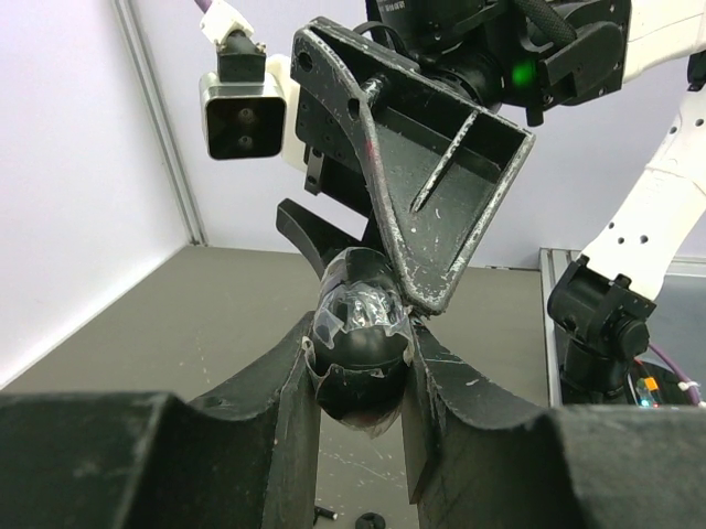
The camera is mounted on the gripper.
What's the distance to point (397, 258) from the camera position?
13.1 centimetres
Which one's further back, point (568, 155) or point (277, 81)?
point (568, 155)
Not the pixel distance, the real one: how far is point (397, 258) from point (339, 493)?
36.3 centimetres
distance camera point (132, 187)
81.7 centimetres
Tell me if point (339, 493) is nearer to the camera than 30 centimetres.
no
